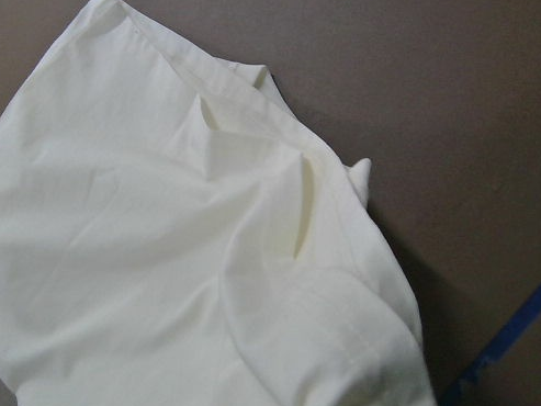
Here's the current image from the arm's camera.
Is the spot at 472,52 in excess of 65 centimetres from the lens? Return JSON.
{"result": false}
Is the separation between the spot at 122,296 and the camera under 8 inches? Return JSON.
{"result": false}
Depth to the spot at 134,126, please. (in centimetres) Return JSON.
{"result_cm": 38.7}
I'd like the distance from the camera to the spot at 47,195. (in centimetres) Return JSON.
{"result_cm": 39.2}
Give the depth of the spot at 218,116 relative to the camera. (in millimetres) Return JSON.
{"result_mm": 368}
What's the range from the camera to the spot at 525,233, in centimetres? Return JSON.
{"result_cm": 30.6}
